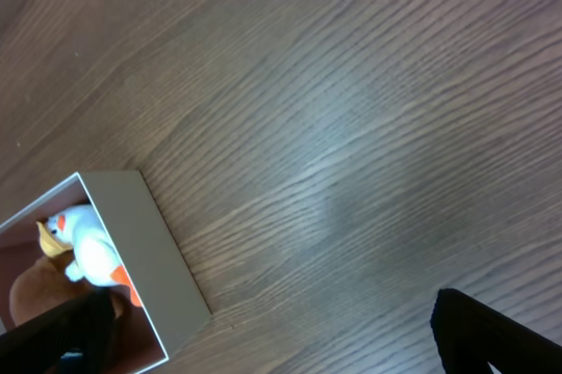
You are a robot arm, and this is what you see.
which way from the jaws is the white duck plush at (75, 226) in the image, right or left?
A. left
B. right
A.
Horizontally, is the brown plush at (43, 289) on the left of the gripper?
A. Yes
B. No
A.
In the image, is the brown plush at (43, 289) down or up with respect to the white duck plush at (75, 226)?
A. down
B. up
A.
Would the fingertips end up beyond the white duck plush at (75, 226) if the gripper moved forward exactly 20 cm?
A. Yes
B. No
B.
